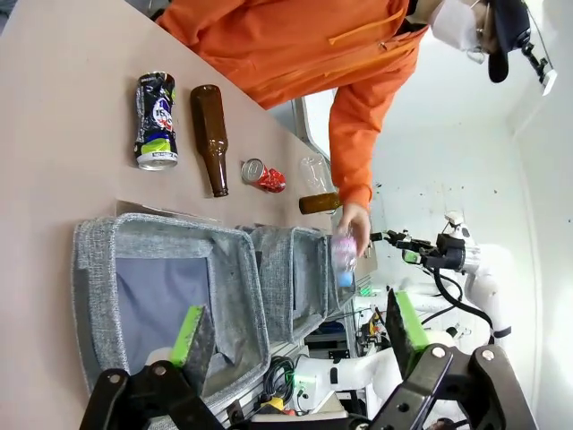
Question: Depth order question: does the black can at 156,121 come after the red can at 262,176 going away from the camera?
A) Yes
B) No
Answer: B

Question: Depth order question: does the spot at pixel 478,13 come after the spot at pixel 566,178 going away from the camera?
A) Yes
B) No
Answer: B

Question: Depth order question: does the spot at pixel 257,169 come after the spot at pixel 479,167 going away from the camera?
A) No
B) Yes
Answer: A

